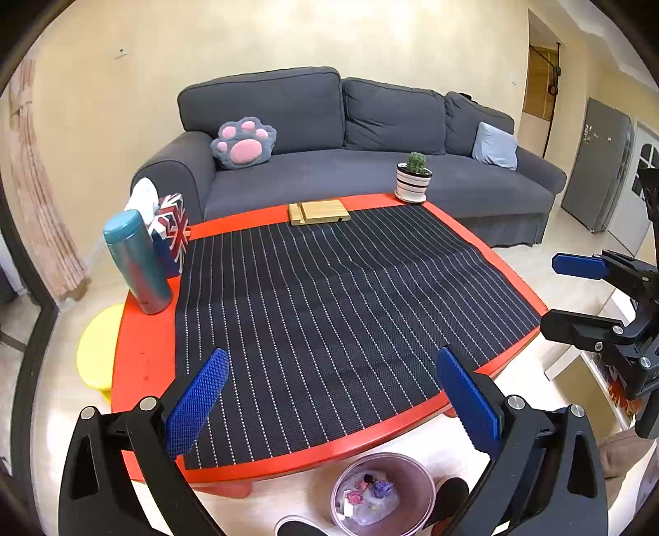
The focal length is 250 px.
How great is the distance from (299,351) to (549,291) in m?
1.509

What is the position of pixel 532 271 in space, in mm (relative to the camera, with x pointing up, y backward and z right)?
(50, -1193, 1225)

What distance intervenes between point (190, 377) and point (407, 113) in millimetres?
1467

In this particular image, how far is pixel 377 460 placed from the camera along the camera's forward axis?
1.472 ft

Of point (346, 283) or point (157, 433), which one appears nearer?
point (157, 433)

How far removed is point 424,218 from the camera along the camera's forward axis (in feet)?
1.883

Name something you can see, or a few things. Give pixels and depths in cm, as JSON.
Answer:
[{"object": "black striped mat", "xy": [330, 297], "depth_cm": 37.0}, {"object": "red table", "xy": [144, 355], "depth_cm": 27.4}, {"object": "grey sofa", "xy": [350, 165], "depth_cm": 95.9}, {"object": "potted cactus", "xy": [414, 177], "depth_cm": 57.2}, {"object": "round bin", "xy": [416, 474], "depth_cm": 40.1}, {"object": "wooden stand", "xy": [319, 212], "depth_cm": 53.4}]

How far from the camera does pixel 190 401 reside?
7.2 cm

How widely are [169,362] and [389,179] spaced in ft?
2.863

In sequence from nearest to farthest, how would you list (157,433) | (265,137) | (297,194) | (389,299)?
1. (157,433)
2. (389,299)
3. (297,194)
4. (265,137)

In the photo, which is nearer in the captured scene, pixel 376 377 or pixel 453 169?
pixel 376 377

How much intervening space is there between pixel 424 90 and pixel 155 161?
143.4 cm

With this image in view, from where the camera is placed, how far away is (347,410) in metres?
0.247

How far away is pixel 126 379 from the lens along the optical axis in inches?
9.47

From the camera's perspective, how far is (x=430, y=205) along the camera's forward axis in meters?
0.635

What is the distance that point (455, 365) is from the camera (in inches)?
3.52

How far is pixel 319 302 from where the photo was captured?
14.27 inches

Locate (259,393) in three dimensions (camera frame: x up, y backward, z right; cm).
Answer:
(-12.9, -25.9, -8.3)
